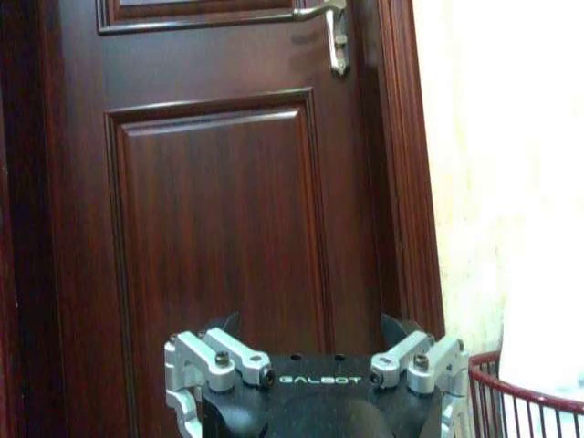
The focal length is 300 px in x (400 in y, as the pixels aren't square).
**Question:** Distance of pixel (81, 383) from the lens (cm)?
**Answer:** Around 58.8cm.

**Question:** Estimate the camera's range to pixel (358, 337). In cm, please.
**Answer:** Depth: 65.4cm.

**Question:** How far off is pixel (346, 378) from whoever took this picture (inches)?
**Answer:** I'd estimate 5.1in.

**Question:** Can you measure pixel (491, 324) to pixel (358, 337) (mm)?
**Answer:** Roughly 259mm in a straight line.

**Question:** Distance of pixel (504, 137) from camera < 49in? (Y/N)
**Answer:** Y.

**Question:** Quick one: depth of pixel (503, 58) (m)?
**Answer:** Its depth is about 0.607m.

